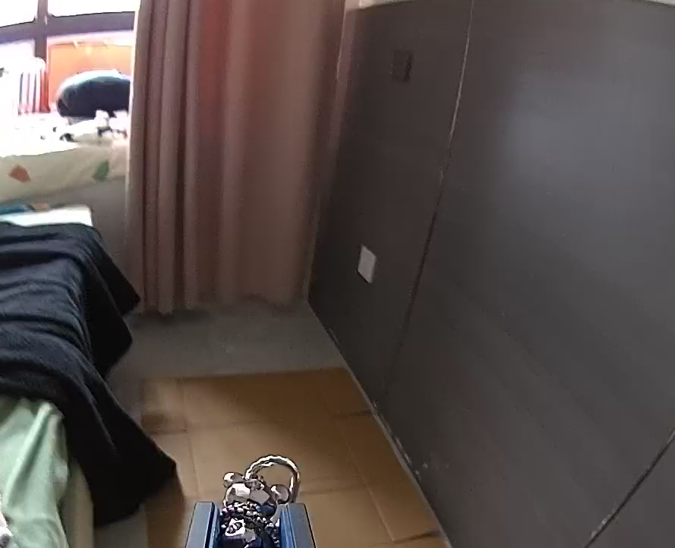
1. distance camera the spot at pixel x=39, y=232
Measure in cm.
The depth is 101.5 cm.
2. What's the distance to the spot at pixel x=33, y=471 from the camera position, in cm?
Estimated at 44.4 cm.
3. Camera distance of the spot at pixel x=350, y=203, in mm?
Looks like 1516 mm.
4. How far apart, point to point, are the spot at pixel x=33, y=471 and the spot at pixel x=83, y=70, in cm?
My estimate is 200.6 cm.
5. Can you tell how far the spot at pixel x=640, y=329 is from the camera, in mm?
594 mm, roughly.
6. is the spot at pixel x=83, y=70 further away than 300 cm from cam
no
